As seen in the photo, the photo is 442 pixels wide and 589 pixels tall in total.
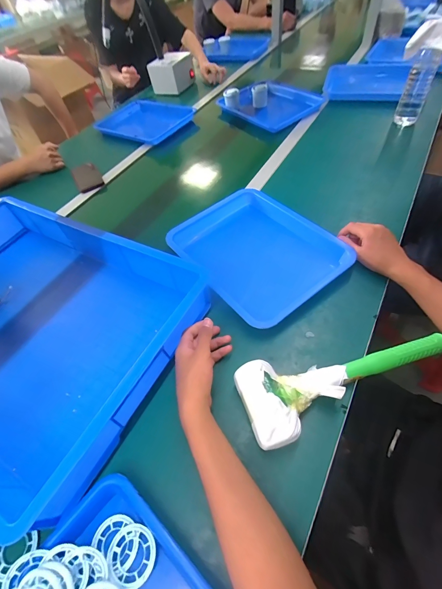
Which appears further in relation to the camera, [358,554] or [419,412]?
[419,412]

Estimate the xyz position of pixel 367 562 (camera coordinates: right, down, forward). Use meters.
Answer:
(0.224, 0.409, 0.434)

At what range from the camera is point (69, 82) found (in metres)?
1.70

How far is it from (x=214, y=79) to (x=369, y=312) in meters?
1.22

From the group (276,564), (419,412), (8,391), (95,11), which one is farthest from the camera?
(95,11)

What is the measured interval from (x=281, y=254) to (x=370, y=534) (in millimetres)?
535

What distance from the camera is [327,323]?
50.1 cm

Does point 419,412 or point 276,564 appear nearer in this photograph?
point 276,564

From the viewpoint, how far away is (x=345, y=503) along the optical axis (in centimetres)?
49.7

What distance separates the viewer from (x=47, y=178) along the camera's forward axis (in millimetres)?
970

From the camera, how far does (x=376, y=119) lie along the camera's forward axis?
35.63 inches

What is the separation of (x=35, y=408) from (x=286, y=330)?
1.449 ft

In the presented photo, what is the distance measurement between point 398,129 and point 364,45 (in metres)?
1.01

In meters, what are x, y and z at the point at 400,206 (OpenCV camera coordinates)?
(0.503, -0.246, 0.798)

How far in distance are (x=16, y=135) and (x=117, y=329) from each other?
1.67 metres

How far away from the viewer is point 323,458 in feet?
1.29

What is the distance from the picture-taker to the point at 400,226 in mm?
824

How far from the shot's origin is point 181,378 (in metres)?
0.39

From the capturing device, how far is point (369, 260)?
1.748 ft

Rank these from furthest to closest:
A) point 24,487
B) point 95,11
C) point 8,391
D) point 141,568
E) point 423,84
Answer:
point 95,11 → point 423,84 → point 8,391 → point 24,487 → point 141,568

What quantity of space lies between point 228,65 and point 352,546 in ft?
6.33

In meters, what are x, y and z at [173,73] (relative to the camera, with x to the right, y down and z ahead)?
(-0.194, -0.905, 1.162)
